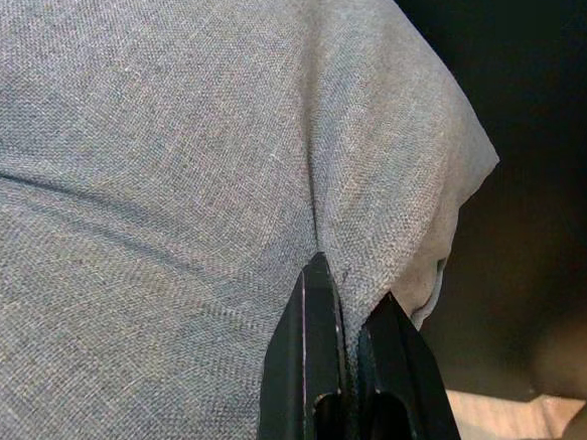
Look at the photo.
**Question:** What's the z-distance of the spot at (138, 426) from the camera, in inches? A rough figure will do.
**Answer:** approximately 3 inches

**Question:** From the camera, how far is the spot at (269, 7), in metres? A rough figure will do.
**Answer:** approximately 0.15 metres

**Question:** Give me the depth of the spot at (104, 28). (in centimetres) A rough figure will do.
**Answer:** approximately 12 centimetres

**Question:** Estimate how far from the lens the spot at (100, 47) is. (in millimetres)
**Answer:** approximately 119 millimetres

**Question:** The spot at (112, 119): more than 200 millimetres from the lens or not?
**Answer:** no

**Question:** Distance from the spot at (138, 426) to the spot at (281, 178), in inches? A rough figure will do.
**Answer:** approximately 3 inches

